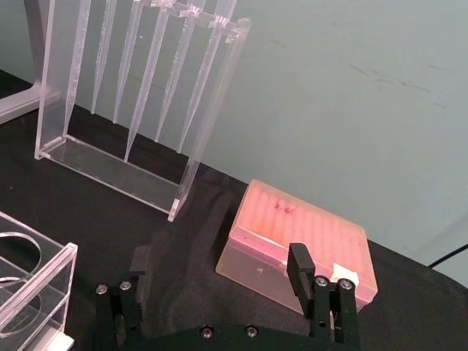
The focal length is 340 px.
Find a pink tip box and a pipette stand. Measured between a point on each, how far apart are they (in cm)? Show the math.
Pink tip box: pixel (273, 218), depth ≈ 28.6 cm
Pipette stand: pixel (106, 168), depth ≈ 35.5 cm
Gap across the image ≈ 16.3 cm
Depth gap = 35.5 - 28.6 = 6.9 cm
Distance = √(gap across the image² + depth gap²) = √(16.3² + 6.9²) = 17.7 cm
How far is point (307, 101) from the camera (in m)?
0.645
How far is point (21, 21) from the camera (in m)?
0.800
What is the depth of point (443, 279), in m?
0.374
